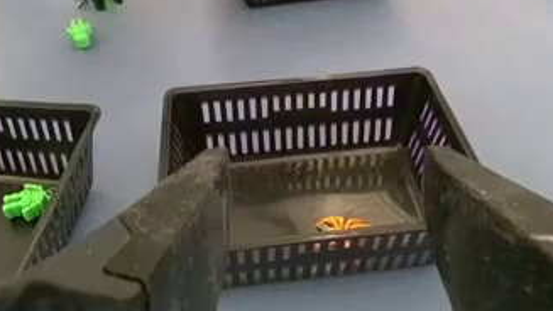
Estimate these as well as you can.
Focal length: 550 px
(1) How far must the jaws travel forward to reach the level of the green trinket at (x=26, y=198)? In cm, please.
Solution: 17.1cm forward.
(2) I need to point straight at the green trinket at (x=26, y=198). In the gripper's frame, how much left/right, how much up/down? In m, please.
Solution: It's 0.150m to the left and 0.111m down in the gripper's frame.
